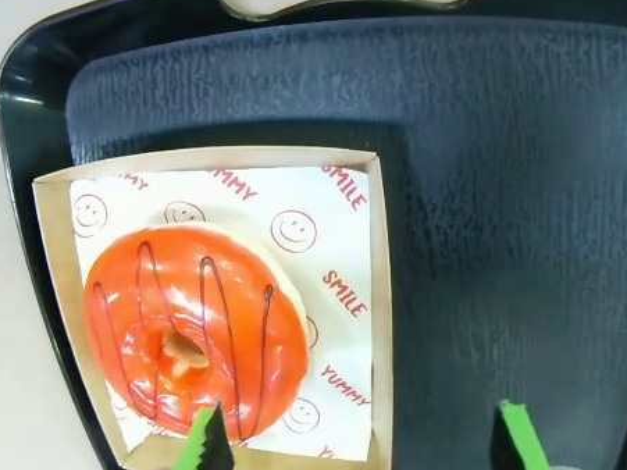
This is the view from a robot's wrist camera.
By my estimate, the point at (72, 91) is 19.3 centimetres from the camera.
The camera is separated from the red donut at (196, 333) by 15.6 centimetres.
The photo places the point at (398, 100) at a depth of 17.1 centimetres.
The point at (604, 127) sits 15.9 centimetres from the camera.
